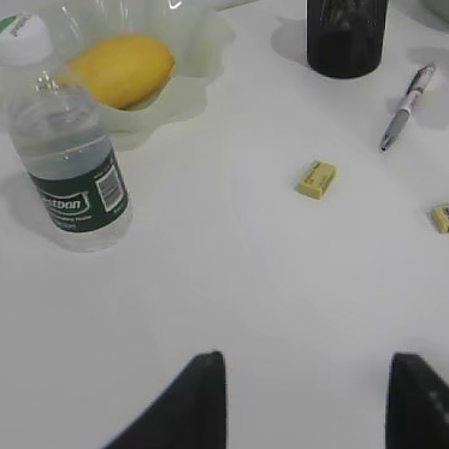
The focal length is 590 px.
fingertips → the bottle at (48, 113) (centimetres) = 31
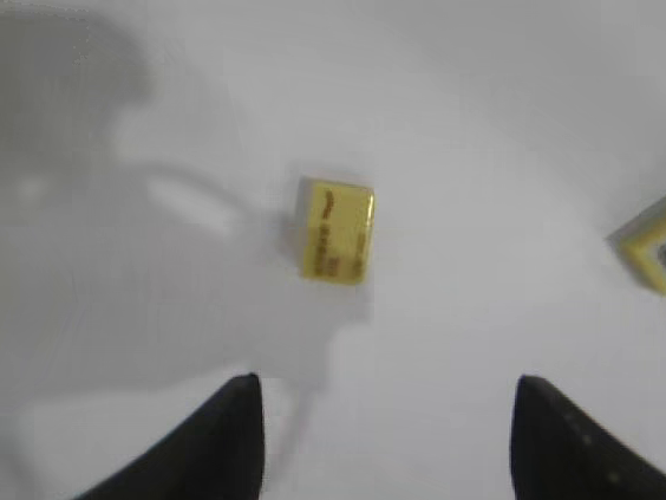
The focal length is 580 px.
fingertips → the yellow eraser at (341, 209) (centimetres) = 8
